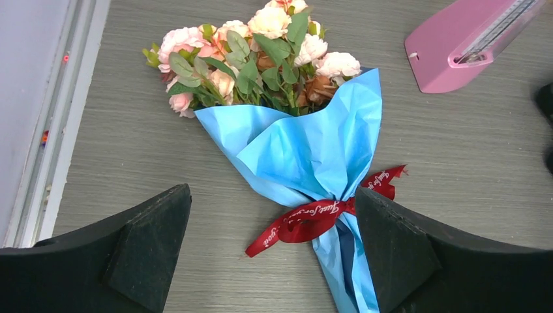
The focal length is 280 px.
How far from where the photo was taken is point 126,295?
8.7 cm

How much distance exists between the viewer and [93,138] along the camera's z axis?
380mm

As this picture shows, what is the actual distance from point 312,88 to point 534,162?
40.2cm

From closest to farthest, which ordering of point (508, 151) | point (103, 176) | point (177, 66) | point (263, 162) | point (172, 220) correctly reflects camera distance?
point (172, 220) < point (263, 162) < point (177, 66) < point (103, 176) < point (508, 151)

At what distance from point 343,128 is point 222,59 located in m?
0.17

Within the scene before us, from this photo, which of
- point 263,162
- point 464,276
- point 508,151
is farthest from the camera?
point 508,151

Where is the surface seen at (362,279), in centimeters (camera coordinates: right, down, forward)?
(10.0, 14.2, 32.5)

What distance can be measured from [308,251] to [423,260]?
12.39 inches

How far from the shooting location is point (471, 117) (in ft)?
1.54

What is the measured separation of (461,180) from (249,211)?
1.093 ft

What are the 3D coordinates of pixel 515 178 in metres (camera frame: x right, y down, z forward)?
(0.388, 0.035, 0.452)

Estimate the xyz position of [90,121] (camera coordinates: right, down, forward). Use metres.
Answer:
(-0.256, -0.049, 0.385)

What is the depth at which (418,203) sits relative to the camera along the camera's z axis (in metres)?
0.42

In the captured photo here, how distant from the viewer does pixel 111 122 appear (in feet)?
1.27

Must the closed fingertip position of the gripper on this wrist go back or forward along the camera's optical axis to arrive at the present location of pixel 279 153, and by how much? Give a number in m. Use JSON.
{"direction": "forward", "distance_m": 0.188}

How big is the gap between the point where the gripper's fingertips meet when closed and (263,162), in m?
0.17

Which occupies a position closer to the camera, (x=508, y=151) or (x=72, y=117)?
(x=72, y=117)

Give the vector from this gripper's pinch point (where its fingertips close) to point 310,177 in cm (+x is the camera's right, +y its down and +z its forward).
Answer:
(4.3, 0.6, 18.2)

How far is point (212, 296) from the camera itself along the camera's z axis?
352 millimetres

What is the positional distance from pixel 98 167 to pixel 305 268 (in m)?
0.31

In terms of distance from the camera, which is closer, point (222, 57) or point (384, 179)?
point (222, 57)

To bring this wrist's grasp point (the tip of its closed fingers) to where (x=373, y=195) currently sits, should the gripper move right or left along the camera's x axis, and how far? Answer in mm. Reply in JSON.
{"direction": "right", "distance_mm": 47}

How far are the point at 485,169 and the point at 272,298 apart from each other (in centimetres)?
38.9

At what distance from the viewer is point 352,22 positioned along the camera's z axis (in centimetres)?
48.5

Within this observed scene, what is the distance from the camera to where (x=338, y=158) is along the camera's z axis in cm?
32.5

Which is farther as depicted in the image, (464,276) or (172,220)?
(172,220)

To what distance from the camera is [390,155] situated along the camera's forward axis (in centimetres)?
43.2
